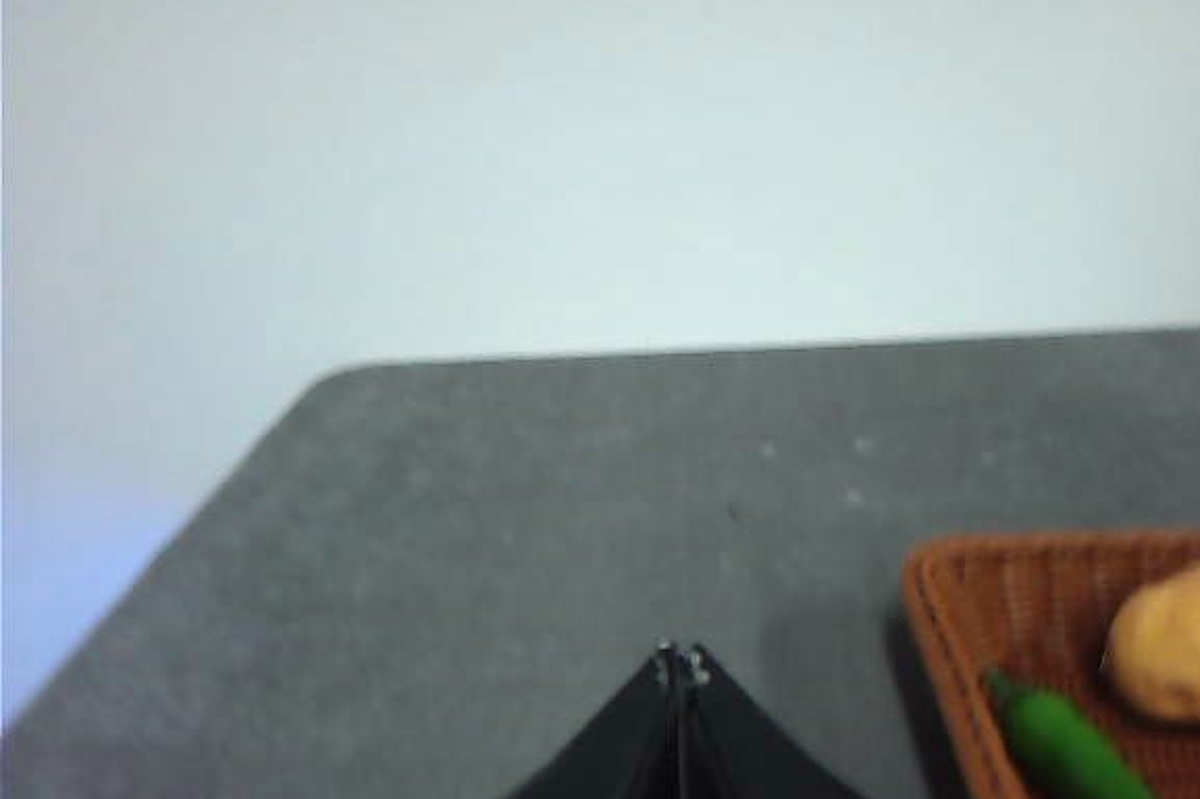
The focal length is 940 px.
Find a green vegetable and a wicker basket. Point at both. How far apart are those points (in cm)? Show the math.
Green vegetable: at (1070, 760), depth ≈ 34.1 cm
Wicker basket: at (1024, 604), depth ≈ 43.2 cm
Offset across the image ≈ 4.8 cm
Depth offset = 43.2 - 34.1 = 9.1 cm
Straight-line distance = √(offset across the image² + depth offset²) = √(4.8² + 9.1²) = 10.3 cm
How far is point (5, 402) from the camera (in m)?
0.812
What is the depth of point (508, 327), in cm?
79.8
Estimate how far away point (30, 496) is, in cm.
85.6
